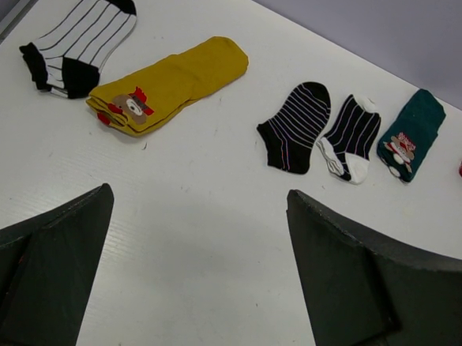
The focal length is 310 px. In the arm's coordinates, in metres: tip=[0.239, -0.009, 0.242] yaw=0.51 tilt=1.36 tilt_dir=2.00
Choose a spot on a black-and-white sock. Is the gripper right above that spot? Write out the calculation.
Black-and-white sock: at (65, 59)
Spot straight below the gripper: (133, 261)
Gap right in the image ≈ -0.120 m
Gap up in the image ≈ 0.247 m
Image right, in the arm's axes = (cos(yaw), sin(yaw)) = (cos(0.51), sin(0.51)) = (0.873, 0.488)
Image up, in the arm's axes = (-sin(yaw), cos(yaw)) = (-0.488, 0.873)
Move = gap right · image right + gap up · image up = -0.120 · (0.873, 0.488) + 0.247 · (-0.488, 0.873) = (-0.225, 0.157) m
New position = tip + move = (0.239, -0.009) + (-0.225, 0.157) = (0.014, 0.148) m
Length of the move = √((-0.225)² + 0.157²) = 0.274 m
Lined up (within 0.02 m)? 0.274 ≥ 0.02, so no
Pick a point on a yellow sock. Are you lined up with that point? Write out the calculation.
Yellow sock: at (136, 104)
Spot straight below the gripper: (133, 261)
Gap right in the image ≈ -0.022 m
Gap up in the image ≈ 0.199 m
Image right, in the arm's axes = (cos(yaw), sin(yaw)) = (cos(0.51), sin(0.51)) = (0.873, 0.488)
Image up, in the arm's axes = (-sin(yaw), cos(yaw)) = (-0.488, 0.873)
Move = gap right · image right + gap up · image up = -0.022 · (0.873, 0.488) + 0.199 · (-0.488, 0.873) = (-0.116, 0.163) m
New position = tip + move = (0.239, -0.009) + (-0.116, 0.163) = (0.123, 0.154) m
Length of the move = √((-0.116)² + 0.163²) = 0.200 m
Lined up (within 0.02 m)? 0.200 ≥ 0.02, so no
